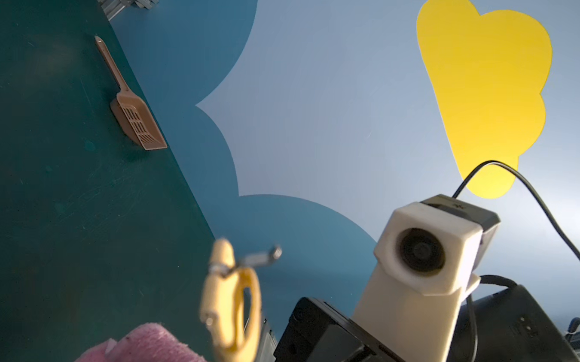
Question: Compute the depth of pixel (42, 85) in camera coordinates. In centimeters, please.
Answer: about 33.1 centimeters

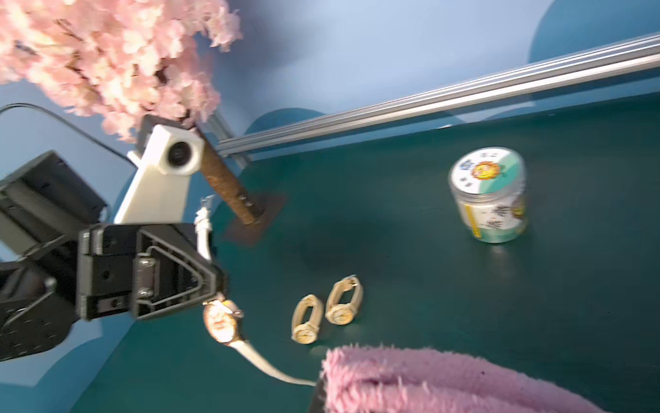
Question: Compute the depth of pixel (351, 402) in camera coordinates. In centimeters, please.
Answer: about 8.0 centimeters

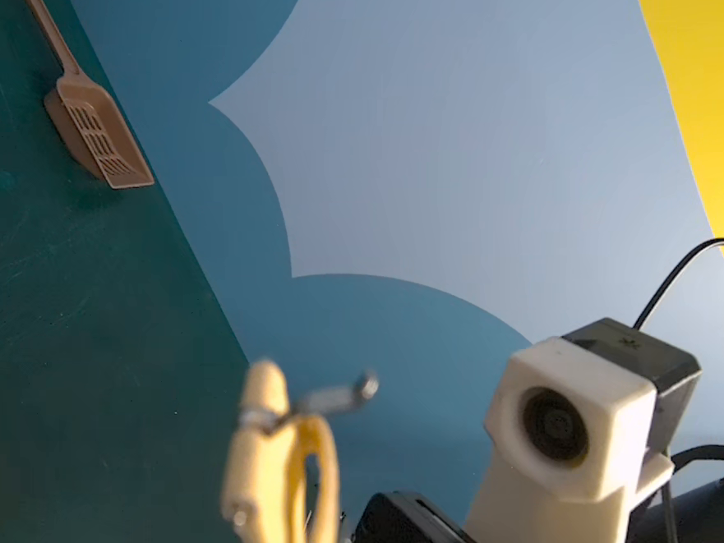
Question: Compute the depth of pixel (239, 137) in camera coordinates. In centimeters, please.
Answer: about 63.6 centimeters

